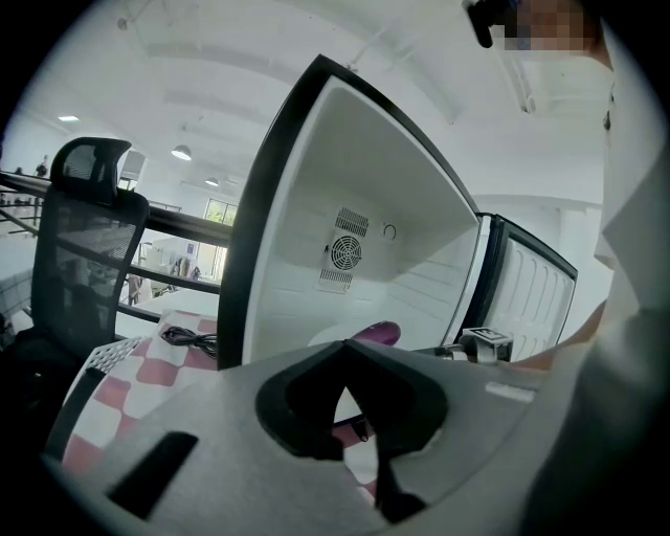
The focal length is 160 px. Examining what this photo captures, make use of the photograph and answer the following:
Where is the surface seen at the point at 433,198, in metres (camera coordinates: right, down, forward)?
(0.177, -0.127, 0.253)

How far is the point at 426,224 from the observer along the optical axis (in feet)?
1.214

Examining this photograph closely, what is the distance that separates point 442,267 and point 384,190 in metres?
0.232

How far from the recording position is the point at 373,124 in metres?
0.138

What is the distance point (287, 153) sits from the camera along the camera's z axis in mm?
98

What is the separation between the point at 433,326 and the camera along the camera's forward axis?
33.6cm

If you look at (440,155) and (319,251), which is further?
(319,251)

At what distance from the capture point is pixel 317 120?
0.104 m

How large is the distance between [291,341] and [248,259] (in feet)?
1.060

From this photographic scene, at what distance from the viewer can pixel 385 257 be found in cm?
43.6

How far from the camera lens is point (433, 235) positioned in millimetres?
373

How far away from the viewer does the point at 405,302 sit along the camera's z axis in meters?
0.422

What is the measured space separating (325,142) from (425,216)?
0.896 feet

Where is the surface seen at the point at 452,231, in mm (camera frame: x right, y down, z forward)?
(275, -85, 326)

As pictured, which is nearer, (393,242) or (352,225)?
(352,225)

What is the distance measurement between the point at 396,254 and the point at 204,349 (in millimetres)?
580

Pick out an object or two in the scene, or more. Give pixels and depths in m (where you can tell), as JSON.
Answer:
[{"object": "black mesh office chair", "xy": [89, 250]}, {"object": "red-and-white checked tablecloth", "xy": [158, 366]}, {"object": "mini fridge", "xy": [313, 208], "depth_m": 0.314}, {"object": "black cable", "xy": [187, 339]}, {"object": "high white ceiling", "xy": [313, 43]}, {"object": "long black railing", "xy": [179, 225]}]

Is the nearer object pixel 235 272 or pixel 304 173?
pixel 235 272
